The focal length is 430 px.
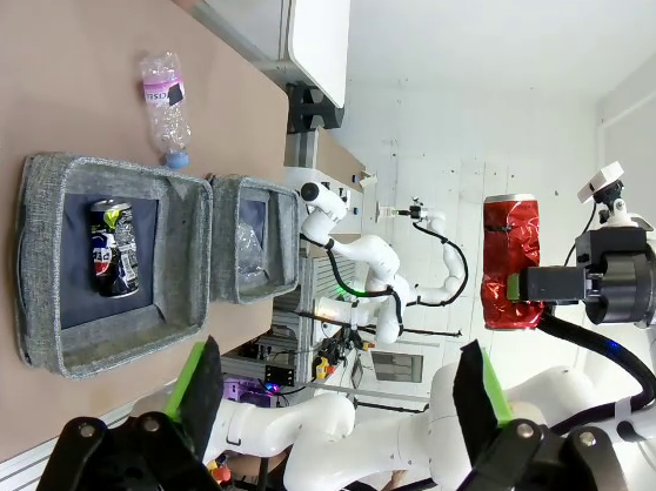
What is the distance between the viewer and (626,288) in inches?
12.07

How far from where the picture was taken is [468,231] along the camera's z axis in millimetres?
3483

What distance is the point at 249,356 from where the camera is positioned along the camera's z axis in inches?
85.91

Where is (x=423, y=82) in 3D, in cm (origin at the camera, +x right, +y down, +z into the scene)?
(83.8, -141.4, 347.5)

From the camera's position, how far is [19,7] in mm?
302

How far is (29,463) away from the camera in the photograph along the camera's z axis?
487 millimetres

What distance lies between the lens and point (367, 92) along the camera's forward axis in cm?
366.8

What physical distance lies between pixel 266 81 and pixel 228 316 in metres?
0.520

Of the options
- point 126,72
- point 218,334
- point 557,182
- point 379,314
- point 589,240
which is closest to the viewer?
point 589,240

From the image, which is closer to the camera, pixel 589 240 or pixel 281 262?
pixel 589 240

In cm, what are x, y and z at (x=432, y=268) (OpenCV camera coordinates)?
(87.3, 19.2, 351.1)

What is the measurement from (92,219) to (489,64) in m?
3.182

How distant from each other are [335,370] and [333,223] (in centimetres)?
118.1

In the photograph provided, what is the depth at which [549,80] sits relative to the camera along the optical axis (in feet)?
9.650

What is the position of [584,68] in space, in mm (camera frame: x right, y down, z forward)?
(1926, -1319, 2596)

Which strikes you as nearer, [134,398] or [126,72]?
[126,72]

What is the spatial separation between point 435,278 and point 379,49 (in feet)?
6.237

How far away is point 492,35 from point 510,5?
41.6cm

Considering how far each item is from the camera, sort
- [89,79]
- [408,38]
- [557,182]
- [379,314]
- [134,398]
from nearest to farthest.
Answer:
1. [89,79]
2. [134,398]
3. [379,314]
4. [408,38]
5. [557,182]

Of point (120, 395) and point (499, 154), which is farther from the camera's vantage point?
point (499, 154)

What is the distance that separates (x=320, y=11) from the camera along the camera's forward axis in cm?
120.2

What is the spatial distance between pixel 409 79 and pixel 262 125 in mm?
2914

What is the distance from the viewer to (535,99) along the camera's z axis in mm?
3268
